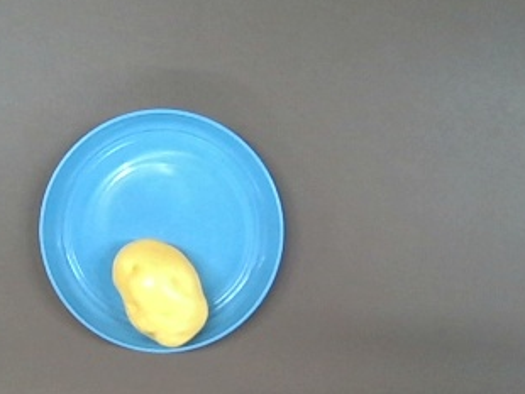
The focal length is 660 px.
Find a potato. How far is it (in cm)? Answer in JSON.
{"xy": [160, 291], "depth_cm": 52.4}
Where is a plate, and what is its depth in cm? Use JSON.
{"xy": [168, 176], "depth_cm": 54.5}
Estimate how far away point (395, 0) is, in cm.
52.1
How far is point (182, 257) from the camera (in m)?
0.537
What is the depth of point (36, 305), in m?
0.572
